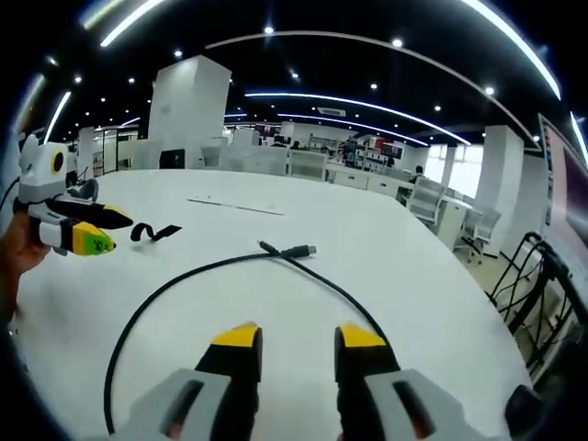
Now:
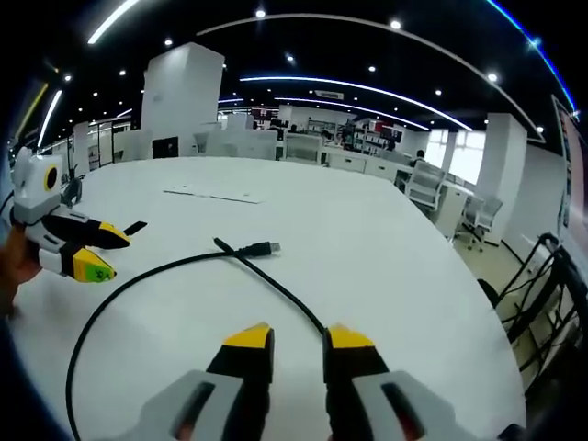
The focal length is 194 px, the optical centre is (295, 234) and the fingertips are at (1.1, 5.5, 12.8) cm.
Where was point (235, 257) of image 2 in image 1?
[280, 258]
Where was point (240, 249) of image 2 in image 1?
[283, 251]
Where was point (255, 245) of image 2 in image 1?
[296, 248]
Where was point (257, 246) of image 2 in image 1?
[298, 249]
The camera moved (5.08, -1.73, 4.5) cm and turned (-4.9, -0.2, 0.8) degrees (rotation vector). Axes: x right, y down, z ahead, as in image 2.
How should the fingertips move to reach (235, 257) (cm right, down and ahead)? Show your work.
Same point in image 1: (280, 258)
Lens distortion: small
Corrected for the turn = (280, 258) rotated by (4.9, 0.2, -0.8) degrees = (281, 241)
Parallax in x = 281 - 235 = 46 px
Pixels from centre = 281 - 295 = -14 px
Depth = (focal length × move right - pixels from centre × move ahead) / parallax = (194 × 5.08 - (-14) × 4.5) / 46 = (985.52 - (-63)) / 46 = 1048.52 / 46 = 22.8 cm
Right of the camera ≈ -7.3 cm
Down from the camera ≈ 2.9 cm
From the fingertips = (right, down, depth) - fingertips = (-7.3, 2.9, 22.8) - (1.1, 5.5, 12.8) = (-8.4, -2.6, 10.0) cm
If I closed now, would that point be between the fingertips? no
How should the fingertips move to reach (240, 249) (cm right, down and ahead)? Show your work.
Same point in image 1: (283, 251)
Lens distortion: small
Corrected for the turn = (283, 251) rotated by (4.9, 0.2, -0.8) degrees = (284, 235)
Parallax in x = 284 - 240 = 44 px
Pixels from centre = 284 - 295 = -11 px
Depth = (focal length × move right - pixels from centre × move ahead) / parallax = (194 × 5.08 - (-11) × 4.5) / 44 = (985.52 - (-49.5)) / 44 = 1035.02 / 44 = 23.5 cm
Right of the camera ≈ -6.9 cm
Down from the camera ≈ 1.9 cm
From the fingertips = (right, down, depth) - fingertips = (-6.9, 1.9, 23.5) - (1.1, 5.5, 12.8) = (-8.0, -3.6, 10.7) cm
If I closed now, would that point be between the fingertips? no
